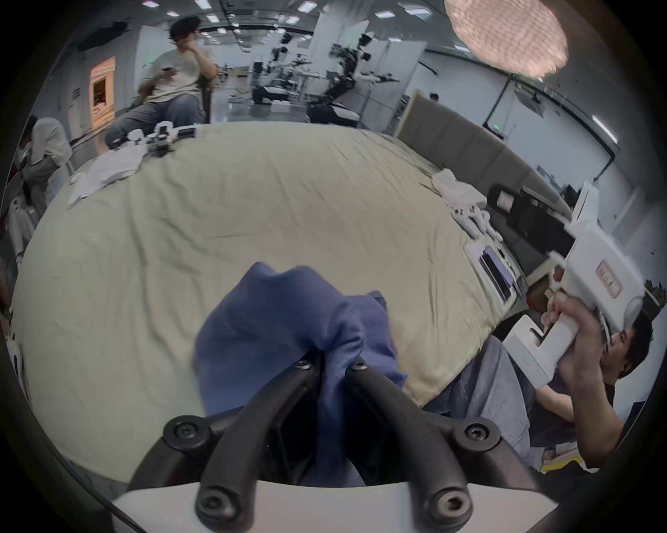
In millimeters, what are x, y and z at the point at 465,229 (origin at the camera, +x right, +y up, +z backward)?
(459, 131, -583)

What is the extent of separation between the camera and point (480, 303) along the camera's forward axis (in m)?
0.393

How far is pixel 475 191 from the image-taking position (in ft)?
2.166

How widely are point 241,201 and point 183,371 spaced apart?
1.085 ft

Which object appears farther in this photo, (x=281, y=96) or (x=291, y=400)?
(x=281, y=96)

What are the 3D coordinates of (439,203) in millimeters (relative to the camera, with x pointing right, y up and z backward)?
(387, 234, -634)

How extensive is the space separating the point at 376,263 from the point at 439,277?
16.0 cm

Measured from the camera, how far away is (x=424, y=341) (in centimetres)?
29.6

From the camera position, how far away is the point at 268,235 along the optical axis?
33.6cm

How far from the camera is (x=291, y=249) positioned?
33.4cm

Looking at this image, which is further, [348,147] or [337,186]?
[348,147]

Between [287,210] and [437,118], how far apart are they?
103.4cm

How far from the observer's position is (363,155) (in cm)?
69.0

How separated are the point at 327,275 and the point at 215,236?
0.687 feet

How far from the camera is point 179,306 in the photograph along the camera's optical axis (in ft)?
0.718

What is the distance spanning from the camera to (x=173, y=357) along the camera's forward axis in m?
0.178

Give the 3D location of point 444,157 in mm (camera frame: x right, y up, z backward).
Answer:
(583, 580, -833)

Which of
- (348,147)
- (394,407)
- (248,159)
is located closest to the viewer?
(394,407)

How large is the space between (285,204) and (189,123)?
2.700ft

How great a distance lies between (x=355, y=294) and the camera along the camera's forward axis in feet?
1.039

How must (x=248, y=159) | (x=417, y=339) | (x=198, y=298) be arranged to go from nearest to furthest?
(x=198, y=298)
(x=417, y=339)
(x=248, y=159)

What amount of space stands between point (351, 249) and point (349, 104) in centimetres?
419.0
